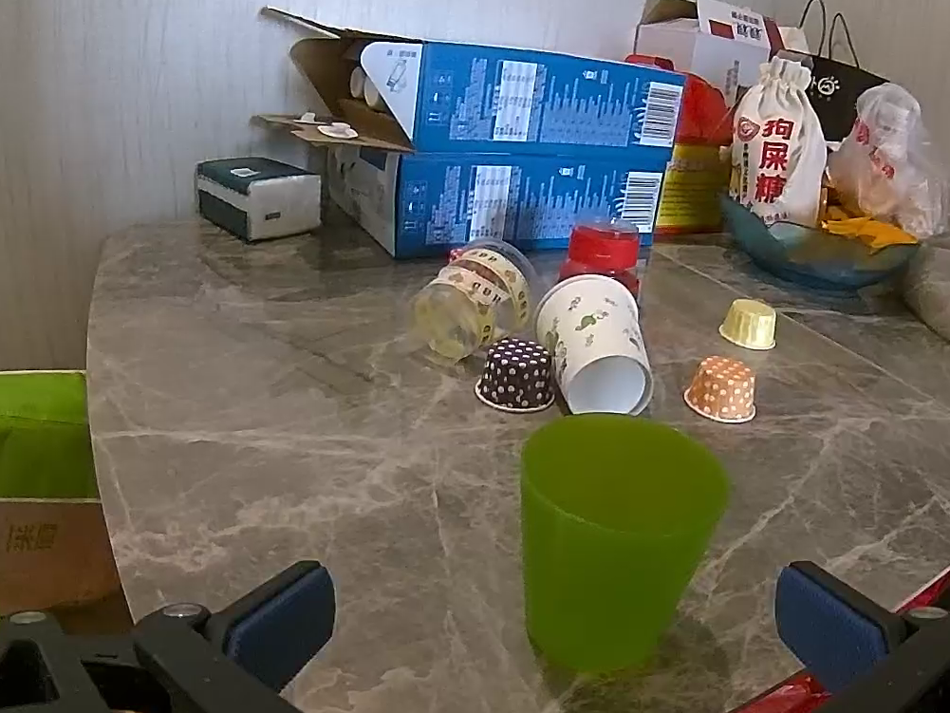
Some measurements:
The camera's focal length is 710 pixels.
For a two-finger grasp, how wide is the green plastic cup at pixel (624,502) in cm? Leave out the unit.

6.3

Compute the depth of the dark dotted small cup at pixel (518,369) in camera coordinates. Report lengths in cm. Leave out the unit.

42.4

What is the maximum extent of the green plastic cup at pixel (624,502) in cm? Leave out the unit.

9.8

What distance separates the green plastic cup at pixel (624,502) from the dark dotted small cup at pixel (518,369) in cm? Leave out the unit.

17.1

